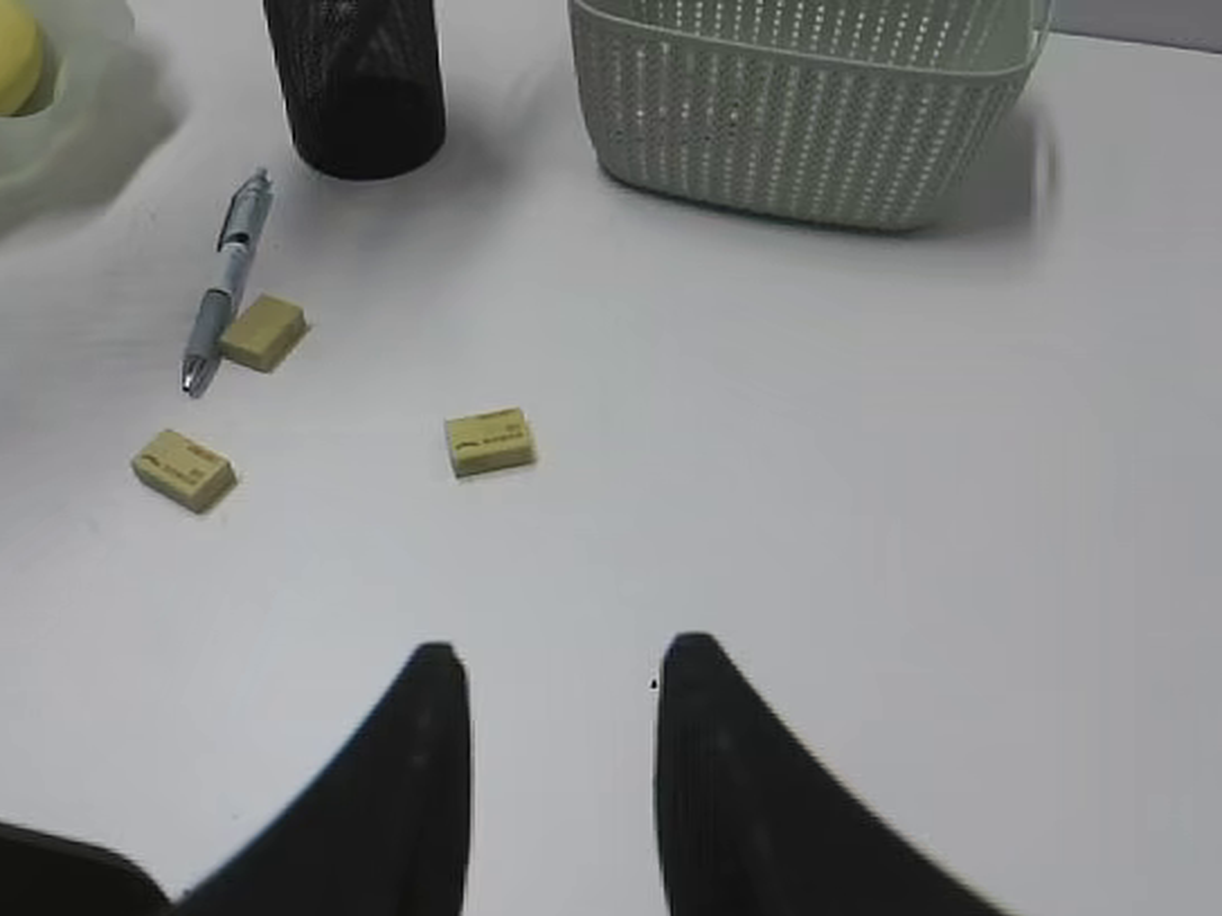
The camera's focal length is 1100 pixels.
Operator: Once the photo is flipped top to bottom, which side of the frame holds the basket at (811,111), left or right?
Options: left | right
Robot: right
Operator: Assuming grippers parked at each side edge of the image and the closer one picks things up, will the left gripper pick up the basket at (811,111)?
Options: yes | no
Robot: no
